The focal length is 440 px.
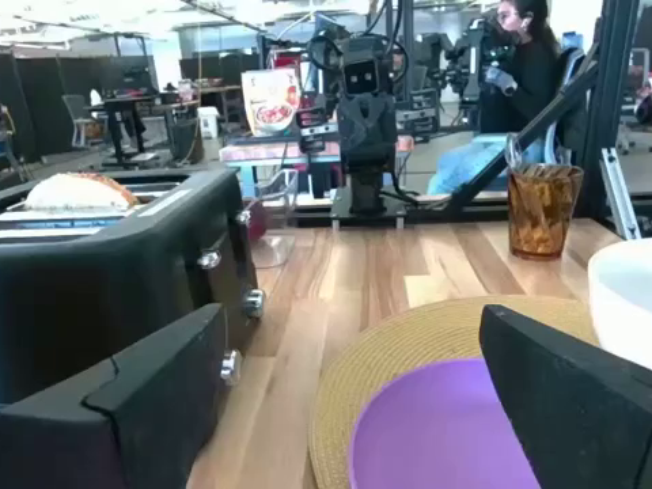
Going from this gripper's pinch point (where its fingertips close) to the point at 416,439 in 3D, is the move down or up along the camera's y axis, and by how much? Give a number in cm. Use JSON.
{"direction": "down", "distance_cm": 11.3}

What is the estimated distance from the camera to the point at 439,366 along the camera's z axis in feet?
1.13

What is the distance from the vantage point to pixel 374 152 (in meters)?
0.71

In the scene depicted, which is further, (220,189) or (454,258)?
(454,258)

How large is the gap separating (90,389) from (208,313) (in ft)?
0.12

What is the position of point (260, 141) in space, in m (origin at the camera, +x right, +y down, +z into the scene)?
(-0.291, -0.451, 1.937)

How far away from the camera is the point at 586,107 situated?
67.2 centimetres

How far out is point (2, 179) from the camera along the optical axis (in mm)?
3546

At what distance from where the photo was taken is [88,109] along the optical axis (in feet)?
15.84

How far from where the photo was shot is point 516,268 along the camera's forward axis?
56.8cm

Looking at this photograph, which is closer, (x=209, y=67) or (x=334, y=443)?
(x=334, y=443)

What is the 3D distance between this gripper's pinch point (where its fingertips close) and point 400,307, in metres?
0.40

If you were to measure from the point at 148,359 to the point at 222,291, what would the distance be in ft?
0.97

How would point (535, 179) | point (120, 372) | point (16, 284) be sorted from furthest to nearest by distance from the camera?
point (535, 179), point (16, 284), point (120, 372)

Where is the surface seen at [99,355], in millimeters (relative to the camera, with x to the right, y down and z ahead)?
(-140, 69, 269)

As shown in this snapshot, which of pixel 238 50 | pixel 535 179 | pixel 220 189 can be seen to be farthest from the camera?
pixel 238 50

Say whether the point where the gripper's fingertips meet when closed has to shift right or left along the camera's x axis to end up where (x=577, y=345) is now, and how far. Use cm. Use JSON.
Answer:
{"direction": "right", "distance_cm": 3.9}

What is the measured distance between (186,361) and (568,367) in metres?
0.07

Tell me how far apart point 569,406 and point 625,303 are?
0.867 ft

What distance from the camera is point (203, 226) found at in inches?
13.12

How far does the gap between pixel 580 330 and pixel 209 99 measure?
5.01 metres

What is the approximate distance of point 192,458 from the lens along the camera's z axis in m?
0.09

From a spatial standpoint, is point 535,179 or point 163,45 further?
point 163,45

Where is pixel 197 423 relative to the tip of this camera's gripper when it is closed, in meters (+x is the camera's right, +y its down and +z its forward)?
(-0.034, 0.016, -0.022)

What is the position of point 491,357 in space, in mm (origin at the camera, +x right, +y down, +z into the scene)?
(38, 26, 102)

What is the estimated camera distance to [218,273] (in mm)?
353

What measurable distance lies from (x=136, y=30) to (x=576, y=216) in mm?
5187
